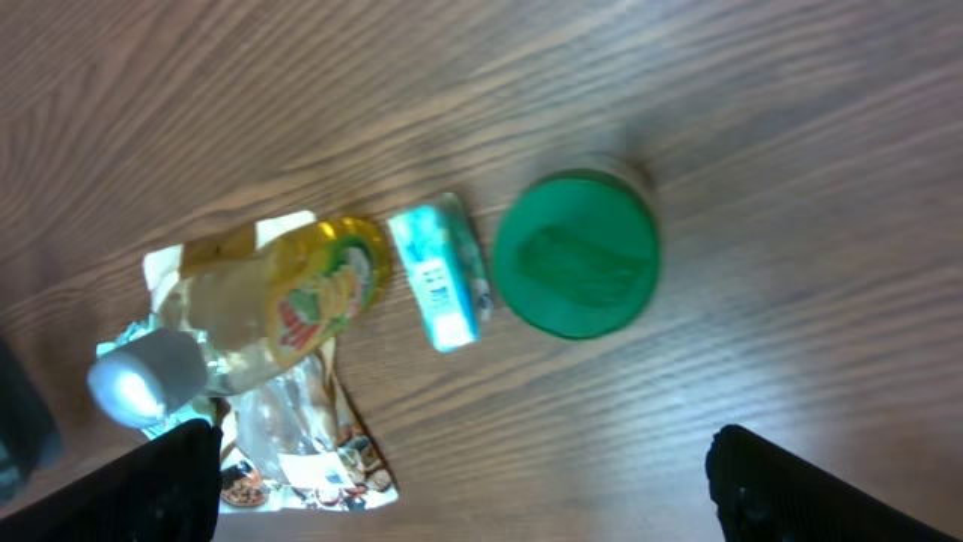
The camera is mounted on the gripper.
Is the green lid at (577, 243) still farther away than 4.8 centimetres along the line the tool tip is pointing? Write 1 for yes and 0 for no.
1
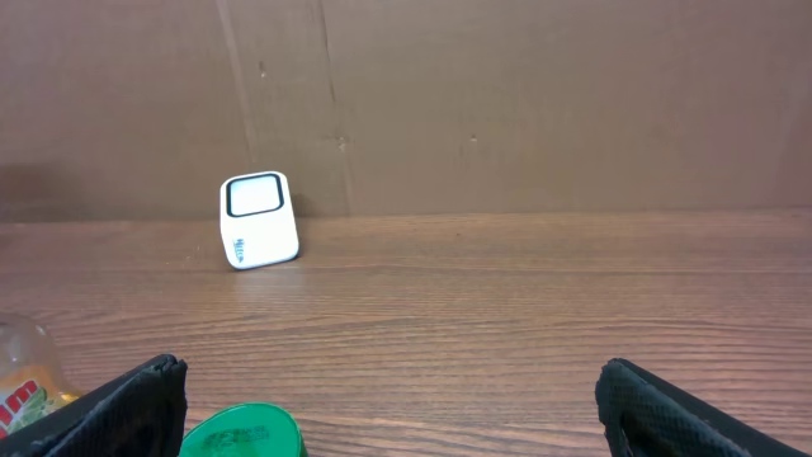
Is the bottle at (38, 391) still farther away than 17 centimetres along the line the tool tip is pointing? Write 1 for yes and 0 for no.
0
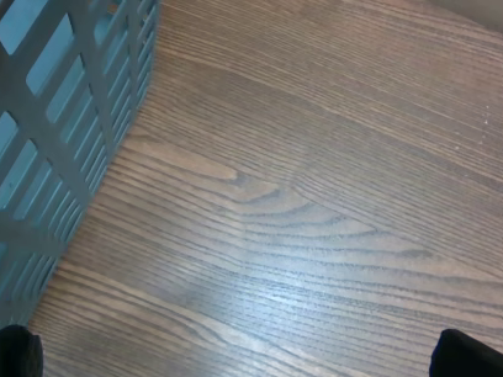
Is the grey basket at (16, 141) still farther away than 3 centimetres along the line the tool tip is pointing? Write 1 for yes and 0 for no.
1
